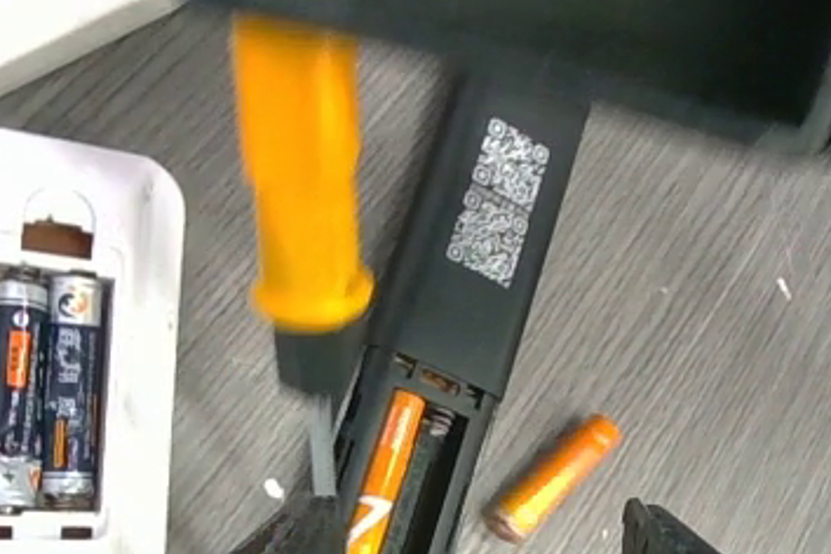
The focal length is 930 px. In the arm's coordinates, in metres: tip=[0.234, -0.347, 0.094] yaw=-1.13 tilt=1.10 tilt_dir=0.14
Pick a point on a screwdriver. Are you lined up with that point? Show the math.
Screwdriver: at (294, 71)
Going straight down, the gripper lands at: (311, 524)
Gap right in the picture ≈ -0.039 m
Gap up in the picture ≈ 0.058 m
Picture right, in the arm's axes = (cos(yaw), sin(yaw)) = (cos(-1.13), sin(-1.13)) = (0.427, -0.904)
Picture up, in the arm's axes = (-sin(yaw), cos(yaw)) = (0.904, 0.427)
Move = gap right × picture right + gap up × picture up = -0.039 × (0.427, -0.904) + 0.058 × (0.904, 0.427) = (0.036, 0.060) m
New position = tip + move = (0.234, -0.347) + (0.036, 0.060) = (0.270, -0.287) m
Distance to move = √(0.036² + 0.060²) = 0.070 m
Lined up (within 0.02 m)? 0.070 ≥ 0.02, so no
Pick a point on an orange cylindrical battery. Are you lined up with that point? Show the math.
Orange cylindrical battery: at (517, 512)
Going straight down, the gripper lands at: (311, 524)
Gap right in the picture ≈ 0.054 m
Gap up in the picture ≈ 0.003 m
Picture right, in the arm's axes = (cos(yaw), sin(yaw)) = (cos(-1.13), sin(-1.13)) = (0.427, -0.904)
Picture up, in the arm's axes = (-sin(yaw), cos(yaw)) = (0.904, 0.427)
Move = gap right × picture right + gap up × picture up = 0.054 × (0.427, -0.904) + 0.003 × (0.904, 0.427) = (0.026, -0.048) m
New position = tip + move = (0.234, -0.347) + (0.026, -0.048) = (0.260, -0.395) m
Distance to move = √(0.026² + (-0.048)²) = 0.055 m
Lined up (within 0.02 m)? 0.055 ≥ 0.02, so no
